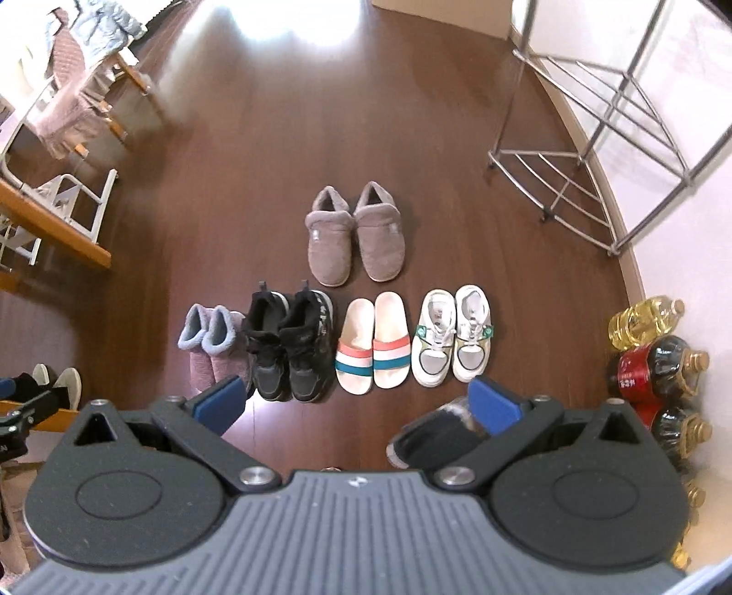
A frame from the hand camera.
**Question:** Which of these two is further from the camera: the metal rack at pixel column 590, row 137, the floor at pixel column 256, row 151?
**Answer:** the floor

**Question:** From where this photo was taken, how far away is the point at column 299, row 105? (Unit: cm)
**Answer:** 117.0 centimetres

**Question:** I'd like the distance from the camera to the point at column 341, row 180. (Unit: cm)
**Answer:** 103.4 centimetres

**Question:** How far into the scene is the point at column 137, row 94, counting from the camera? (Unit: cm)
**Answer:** 144.1 centimetres

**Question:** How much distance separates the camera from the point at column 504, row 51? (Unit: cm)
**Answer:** 117.5 centimetres

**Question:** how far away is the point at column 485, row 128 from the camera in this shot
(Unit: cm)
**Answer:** 103.9 centimetres

